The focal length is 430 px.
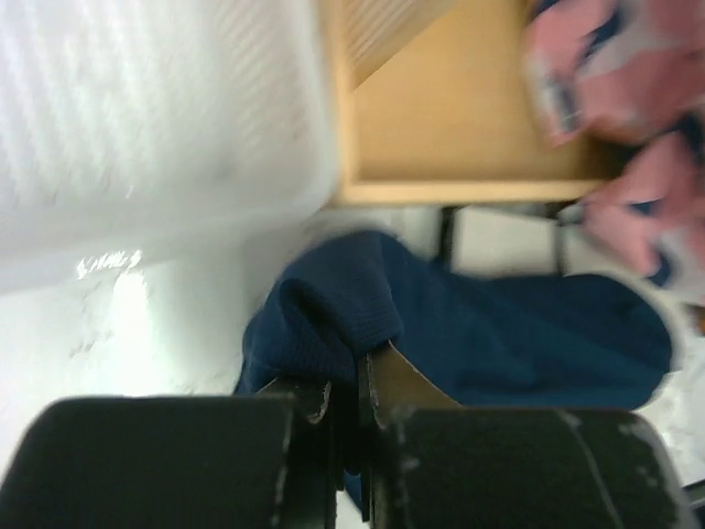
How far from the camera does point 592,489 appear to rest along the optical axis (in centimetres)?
3.0

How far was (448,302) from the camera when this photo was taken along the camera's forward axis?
0.327 metres

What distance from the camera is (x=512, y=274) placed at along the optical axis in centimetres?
38.0

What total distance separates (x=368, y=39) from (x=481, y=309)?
0.698 feet

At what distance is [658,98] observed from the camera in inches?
15.43

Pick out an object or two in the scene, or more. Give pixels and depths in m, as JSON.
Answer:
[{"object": "shorts", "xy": [496, 331], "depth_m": 0.337}]

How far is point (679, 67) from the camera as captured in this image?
1.265ft

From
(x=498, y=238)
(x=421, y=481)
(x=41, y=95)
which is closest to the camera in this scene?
(x=421, y=481)

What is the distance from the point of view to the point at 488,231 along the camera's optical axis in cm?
36.7

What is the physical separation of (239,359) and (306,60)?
0.219 m

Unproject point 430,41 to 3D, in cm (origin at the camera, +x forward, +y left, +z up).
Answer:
(37.9, -6.3, 19.8)

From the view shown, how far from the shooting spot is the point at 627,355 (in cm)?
34.9

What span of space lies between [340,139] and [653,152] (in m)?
0.277

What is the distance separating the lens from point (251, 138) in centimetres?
30.5

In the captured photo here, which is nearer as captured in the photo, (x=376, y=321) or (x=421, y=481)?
(x=421, y=481)

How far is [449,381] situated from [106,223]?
0.264 m

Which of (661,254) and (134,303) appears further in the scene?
(661,254)

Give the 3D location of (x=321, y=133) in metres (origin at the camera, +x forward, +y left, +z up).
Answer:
(0.238, 0.021, 0.073)
